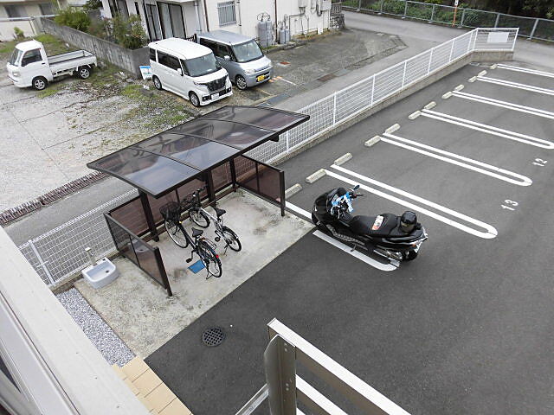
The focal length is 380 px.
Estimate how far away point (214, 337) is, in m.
5.534
